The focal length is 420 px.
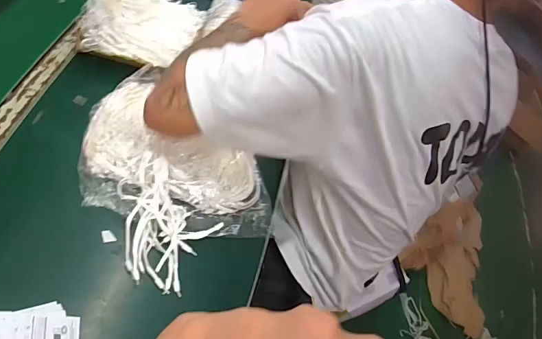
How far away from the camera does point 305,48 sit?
448 mm

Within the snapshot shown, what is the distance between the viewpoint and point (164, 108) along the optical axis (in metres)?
0.447

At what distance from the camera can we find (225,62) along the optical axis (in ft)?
1.462

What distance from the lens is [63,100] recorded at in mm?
594

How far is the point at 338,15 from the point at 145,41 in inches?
13.82

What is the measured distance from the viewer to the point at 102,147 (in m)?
0.530

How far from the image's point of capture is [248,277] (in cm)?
54.9

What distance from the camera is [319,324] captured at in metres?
0.126

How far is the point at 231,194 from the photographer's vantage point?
22.75 inches

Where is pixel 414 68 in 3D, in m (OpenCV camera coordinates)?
(0.175, -0.118, 0.465)

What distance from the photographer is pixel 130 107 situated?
1.871ft

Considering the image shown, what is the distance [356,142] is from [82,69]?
452 mm

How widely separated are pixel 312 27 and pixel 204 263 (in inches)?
12.40

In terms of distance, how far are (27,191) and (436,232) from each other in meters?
1.460

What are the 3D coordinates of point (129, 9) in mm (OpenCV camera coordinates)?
(-215, -273, 646)

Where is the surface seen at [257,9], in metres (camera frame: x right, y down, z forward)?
(-0.005, -0.238, 0.608)
